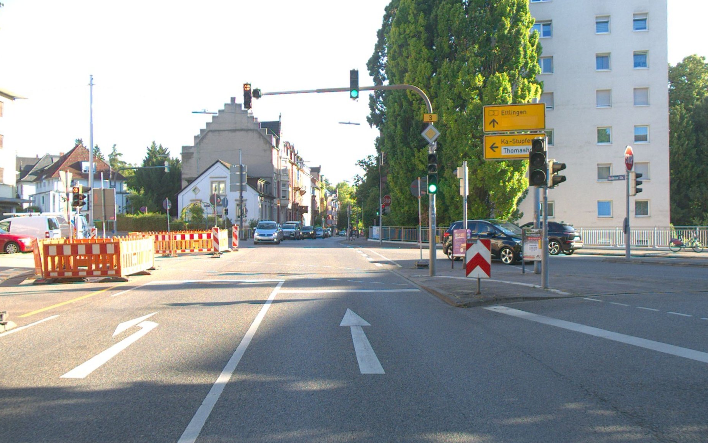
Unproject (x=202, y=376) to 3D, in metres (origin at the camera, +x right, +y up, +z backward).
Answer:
(-1.56, -1.53, -6.43)

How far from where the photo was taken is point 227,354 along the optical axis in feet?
24.7

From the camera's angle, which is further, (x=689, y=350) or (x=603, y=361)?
(x=689, y=350)

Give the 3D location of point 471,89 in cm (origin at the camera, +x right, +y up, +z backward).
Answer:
(800, 860, -4237)

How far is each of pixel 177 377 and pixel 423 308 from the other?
6023 millimetres

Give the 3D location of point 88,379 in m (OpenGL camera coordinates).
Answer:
(-2.71, -1.53, -6.36)

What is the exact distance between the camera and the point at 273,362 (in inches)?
279

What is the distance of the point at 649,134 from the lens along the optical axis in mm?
48009

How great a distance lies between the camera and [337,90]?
1952cm

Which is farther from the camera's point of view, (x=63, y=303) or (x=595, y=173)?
(x=595, y=173)

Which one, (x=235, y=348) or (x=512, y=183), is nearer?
(x=235, y=348)

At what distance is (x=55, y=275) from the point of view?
681 inches

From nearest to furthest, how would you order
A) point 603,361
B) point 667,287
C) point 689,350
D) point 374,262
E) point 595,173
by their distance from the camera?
point 603,361, point 689,350, point 667,287, point 374,262, point 595,173

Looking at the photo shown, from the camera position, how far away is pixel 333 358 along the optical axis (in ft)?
23.8

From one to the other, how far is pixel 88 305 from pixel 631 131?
45.6m

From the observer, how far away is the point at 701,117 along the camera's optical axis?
7556cm

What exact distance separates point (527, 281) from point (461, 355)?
8.64 m

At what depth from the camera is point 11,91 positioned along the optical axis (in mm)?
54088

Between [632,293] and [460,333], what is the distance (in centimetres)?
695

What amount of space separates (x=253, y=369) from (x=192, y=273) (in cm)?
1367

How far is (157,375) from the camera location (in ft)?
21.4

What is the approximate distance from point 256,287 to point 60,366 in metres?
8.61

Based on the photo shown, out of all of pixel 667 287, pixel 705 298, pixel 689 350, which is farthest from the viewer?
pixel 667 287
